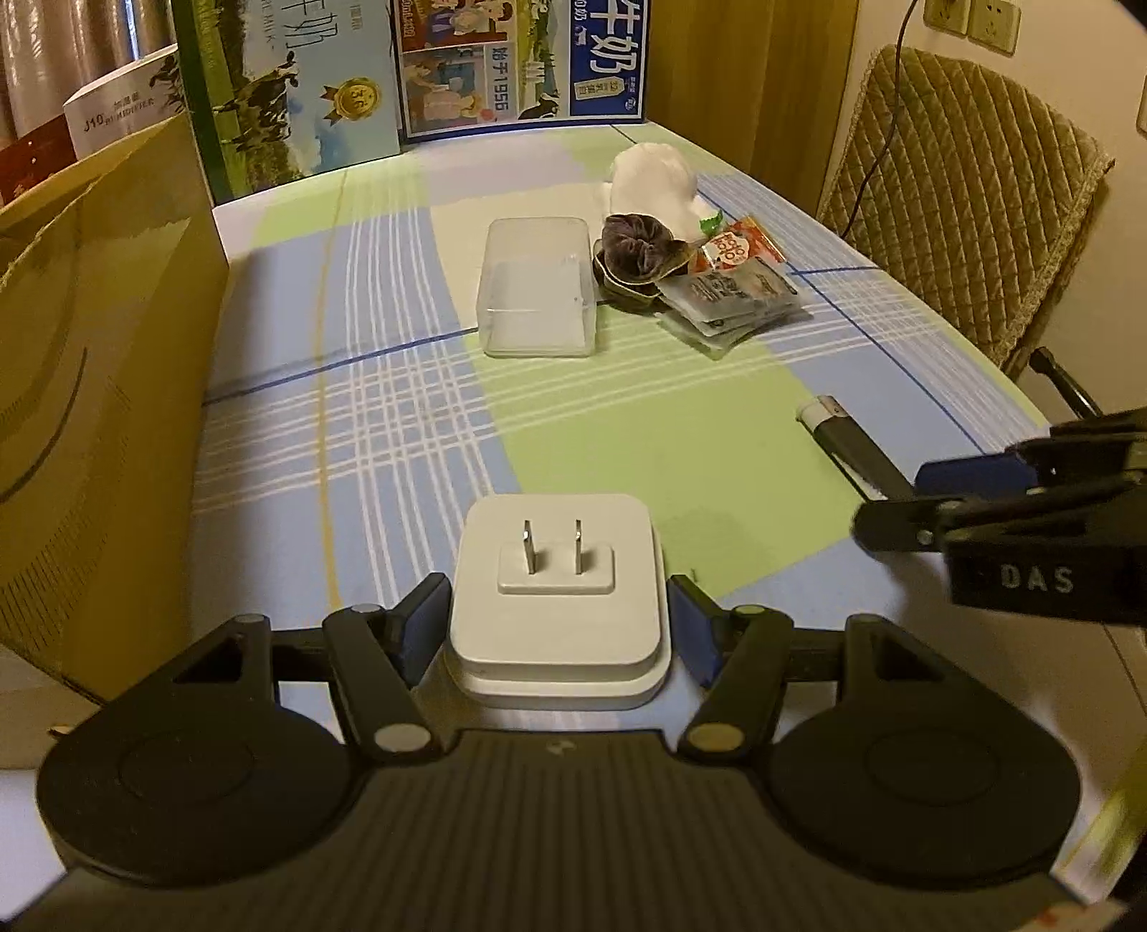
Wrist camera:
- If I'm looking through this camera, how far away is the white charger?
[a] 19.0cm
[b] 12.8cm
- [b] 12.8cm
- For my lab report, what is the width of the white charger?
[a] 10.6cm
[b] 5.5cm
- [b] 5.5cm
